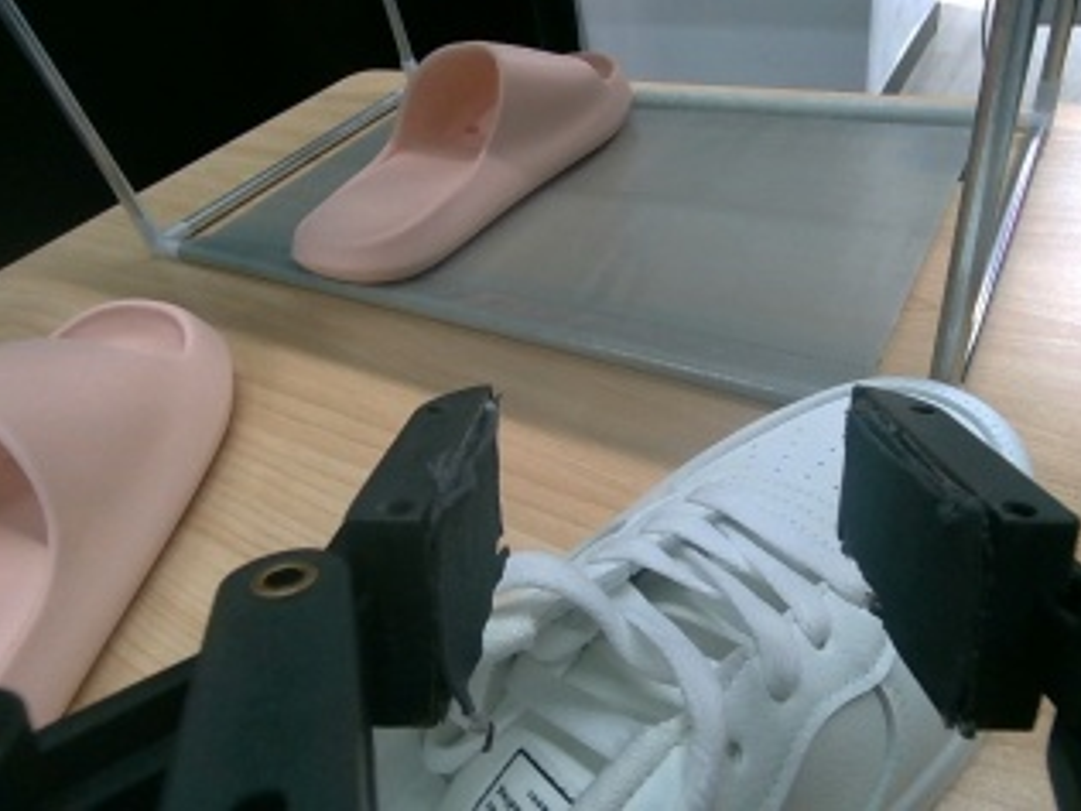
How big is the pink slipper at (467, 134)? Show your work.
Physical span ~ 20.6 cm
Edge pixels: (296, 259), (576, 56)
Span in the image = sqrt((576 - 296)**2 + (259 - 56)**2) = 346 px
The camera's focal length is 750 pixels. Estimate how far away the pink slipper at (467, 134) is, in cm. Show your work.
Depth = focal length * physical span / span in the image = 750 * 20.6 / 346 = 44.7 cm
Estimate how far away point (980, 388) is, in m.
0.280
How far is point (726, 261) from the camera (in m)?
0.365
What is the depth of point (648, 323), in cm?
33.9
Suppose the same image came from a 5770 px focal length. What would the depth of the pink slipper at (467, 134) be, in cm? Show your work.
Depth = focal length * physical span / span in the image = 5770 * 20.6 / 346 = 343.5 cm
